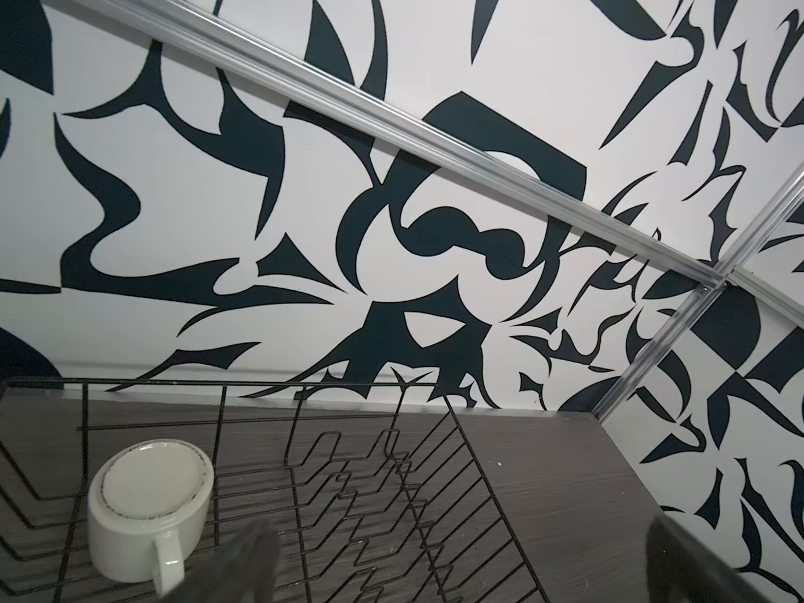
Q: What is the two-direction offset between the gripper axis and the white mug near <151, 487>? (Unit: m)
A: left: 0.249 and down: 0.162
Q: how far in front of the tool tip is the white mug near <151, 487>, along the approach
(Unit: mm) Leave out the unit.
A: 159
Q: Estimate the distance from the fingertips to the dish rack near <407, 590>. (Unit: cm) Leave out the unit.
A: 43.5
